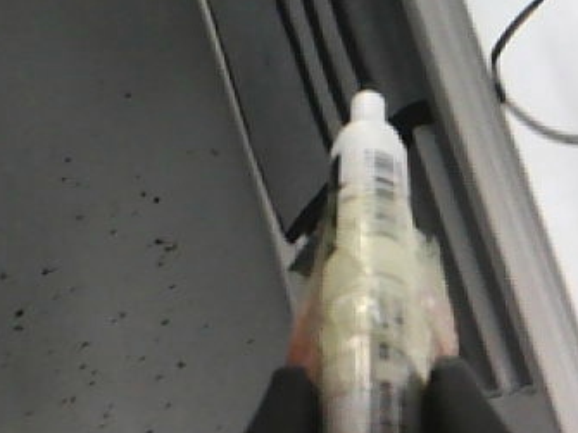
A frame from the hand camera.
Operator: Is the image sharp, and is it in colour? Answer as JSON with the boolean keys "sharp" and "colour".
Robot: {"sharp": false, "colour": true}
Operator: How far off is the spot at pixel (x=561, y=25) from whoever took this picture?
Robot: ~10.9 inches
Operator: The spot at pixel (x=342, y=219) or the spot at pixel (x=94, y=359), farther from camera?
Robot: The spot at pixel (x=94, y=359)
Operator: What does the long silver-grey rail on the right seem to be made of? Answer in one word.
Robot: metal
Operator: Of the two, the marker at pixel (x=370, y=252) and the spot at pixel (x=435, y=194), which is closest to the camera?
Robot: The marker at pixel (x=370, y=252)
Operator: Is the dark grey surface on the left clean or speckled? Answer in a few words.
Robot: speckled with dark bits
